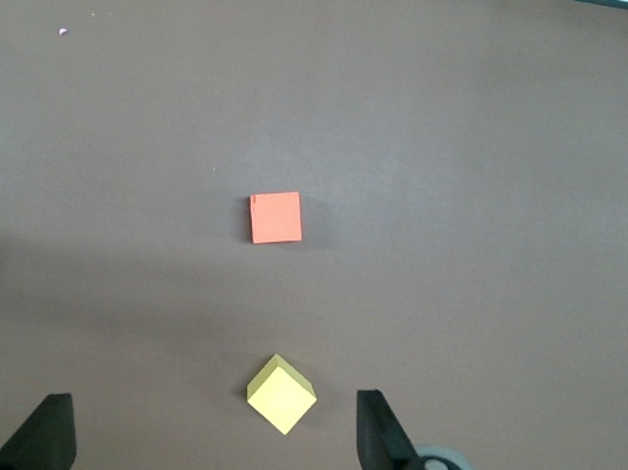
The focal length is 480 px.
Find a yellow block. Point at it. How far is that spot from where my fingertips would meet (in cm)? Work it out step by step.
Where the fingertips would meet: pixel (217, 397), depth ≈ 16.4 cm
Yellow block: pixel (279, 393), depth ≈ 58.8 cm
Ahead = object depth - fingertip depth = 58.8 - 16.4 = 42.4 cm
Right of the fingertips ≈ 4.9 cm
Down from the fingertips ≈ 15.0 cm
Distance = √(ahead² + right² + down²) = √(42.4² + 4.9² + 15.0²) = 45.2 cm
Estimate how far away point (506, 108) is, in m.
0.642
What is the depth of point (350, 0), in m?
0.638
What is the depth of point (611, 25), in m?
0.641
